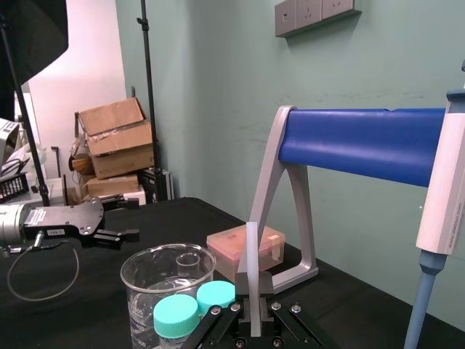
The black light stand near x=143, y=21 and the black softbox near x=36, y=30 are 0.42 m apart.
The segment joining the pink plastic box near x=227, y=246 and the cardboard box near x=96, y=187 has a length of 1.55 m.
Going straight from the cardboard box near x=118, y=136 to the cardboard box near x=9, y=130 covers 1.54 m.
